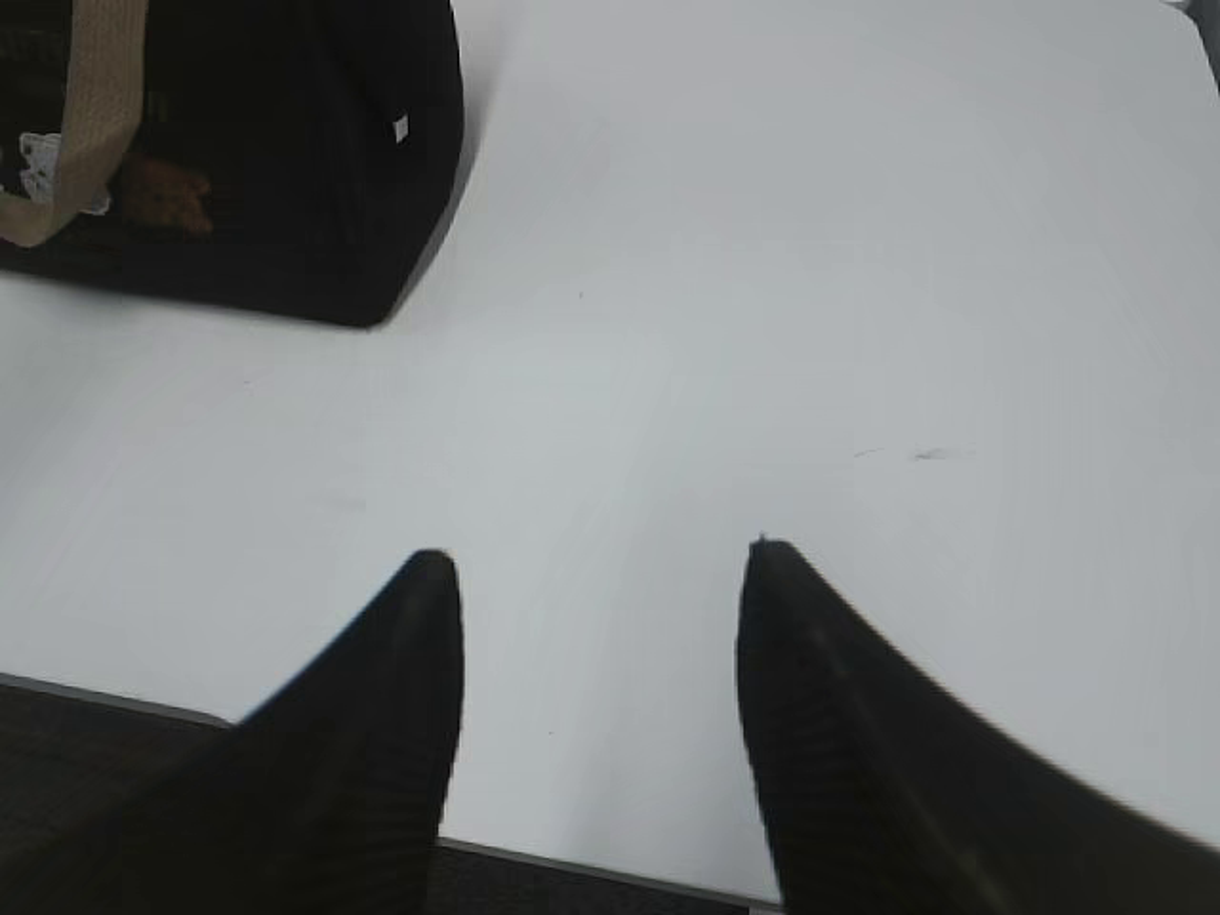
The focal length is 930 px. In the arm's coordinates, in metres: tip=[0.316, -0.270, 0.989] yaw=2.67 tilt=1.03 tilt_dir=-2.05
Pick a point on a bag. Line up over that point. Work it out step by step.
Bag: pixel (269, 155)
Going straight down, the gripper lands at: (585, 895)
Offset right in the image ≈ -0.133 m
Offset up in the image ≈ 0.271 m
Image right, in the arm's axes = (cos(yaw), sin(yaw)) = (cos(2.67), sin(2.67)) = (-0.891, 0.454)
Image up, in the arm's axes = (-sin(yaw), cos(yaw)) = (-0.454, -0.891)
Move = offset right × image right + offset up × image up = -0.133 × (-0.891, 0.454) + 0.271 × (-0.454, -0.891) = (-0.005, -0.302) m
New position = tip + move = (0.316, -0.270) + (-0.005, -0.302) = (0.311, -0.572) m
Distance to move = √((-0.005)² + (-0.302)²) = 0.302 m
Already lined up (within 0.02 m)? 0.302 ≥ 0.02, so no
